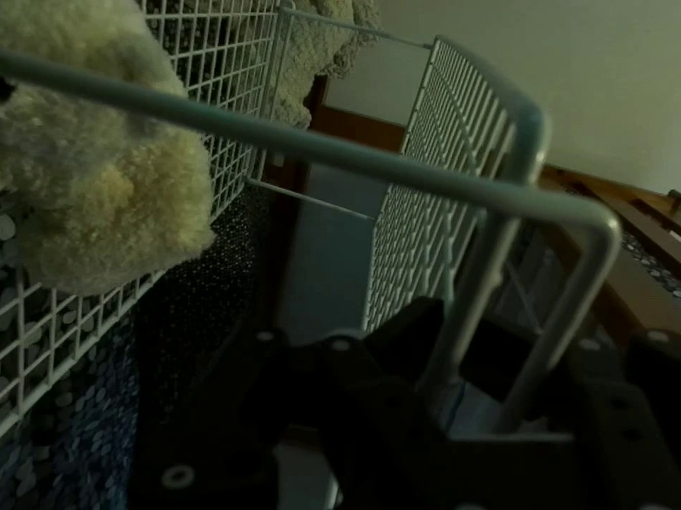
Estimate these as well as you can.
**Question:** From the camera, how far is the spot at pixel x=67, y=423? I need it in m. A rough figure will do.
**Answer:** Close to 0.69m.

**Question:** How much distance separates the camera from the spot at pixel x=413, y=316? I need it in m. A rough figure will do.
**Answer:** 0.14m.

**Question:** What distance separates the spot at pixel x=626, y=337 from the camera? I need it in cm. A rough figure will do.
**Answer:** Roughly 56cm from the viewpoint.

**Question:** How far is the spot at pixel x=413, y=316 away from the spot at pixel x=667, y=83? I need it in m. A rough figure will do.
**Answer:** They're about 1.34m apart.

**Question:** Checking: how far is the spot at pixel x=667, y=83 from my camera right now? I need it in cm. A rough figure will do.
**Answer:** 120cm, roughly.

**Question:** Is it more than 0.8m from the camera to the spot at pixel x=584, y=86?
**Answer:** Yes

